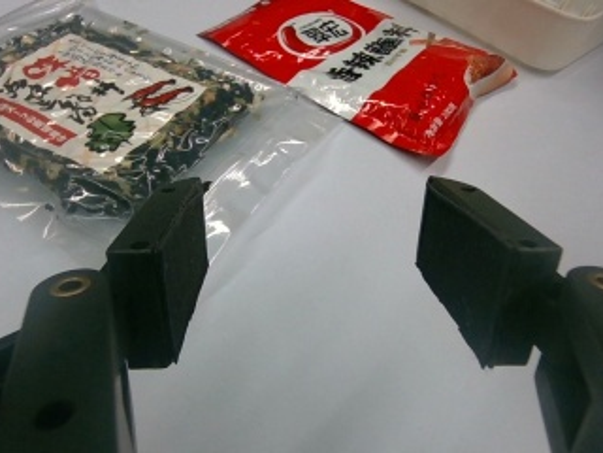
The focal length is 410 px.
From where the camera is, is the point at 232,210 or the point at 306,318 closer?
the point at 306,318

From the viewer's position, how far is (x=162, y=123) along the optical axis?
0.797 ft

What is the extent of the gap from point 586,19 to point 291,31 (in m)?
0.22

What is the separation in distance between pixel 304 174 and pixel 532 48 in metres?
0.24

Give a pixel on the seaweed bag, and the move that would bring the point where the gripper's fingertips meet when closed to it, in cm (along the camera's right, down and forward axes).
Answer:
(80, 104), offset (-13.5, -6.9, 13.5)

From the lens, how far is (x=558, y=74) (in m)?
0.36

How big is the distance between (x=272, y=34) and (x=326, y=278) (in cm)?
23.1

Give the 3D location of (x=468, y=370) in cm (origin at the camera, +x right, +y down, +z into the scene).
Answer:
(7.6, 6.6, 18.7)

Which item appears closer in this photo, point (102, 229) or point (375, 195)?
point (102, 229)

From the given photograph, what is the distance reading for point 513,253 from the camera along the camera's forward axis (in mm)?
77

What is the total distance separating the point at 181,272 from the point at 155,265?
0.01 metres

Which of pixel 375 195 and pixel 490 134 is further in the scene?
pixel 490 134

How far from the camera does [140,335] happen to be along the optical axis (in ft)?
0.26

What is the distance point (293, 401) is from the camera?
170 mm

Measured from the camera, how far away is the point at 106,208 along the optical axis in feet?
0.66

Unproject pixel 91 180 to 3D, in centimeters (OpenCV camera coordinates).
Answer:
(-10.8, -2.4, 20.7)

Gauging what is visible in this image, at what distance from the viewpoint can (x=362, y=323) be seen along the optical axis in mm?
195

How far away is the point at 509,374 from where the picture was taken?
18.9 centimetres
